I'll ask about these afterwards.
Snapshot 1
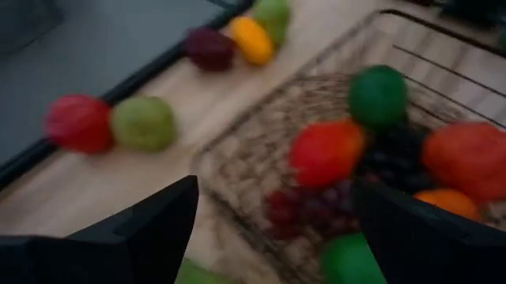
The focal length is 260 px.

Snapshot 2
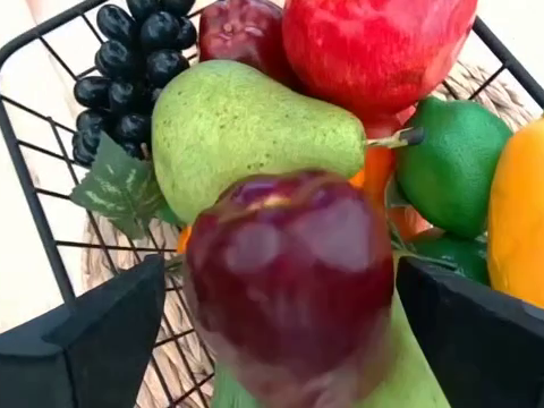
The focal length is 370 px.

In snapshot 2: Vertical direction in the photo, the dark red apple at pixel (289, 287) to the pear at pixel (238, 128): up.
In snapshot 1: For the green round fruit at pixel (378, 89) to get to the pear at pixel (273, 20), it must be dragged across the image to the left.
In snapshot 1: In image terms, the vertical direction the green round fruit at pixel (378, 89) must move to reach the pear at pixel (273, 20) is up.
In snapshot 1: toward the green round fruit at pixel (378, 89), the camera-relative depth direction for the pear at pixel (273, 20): closer
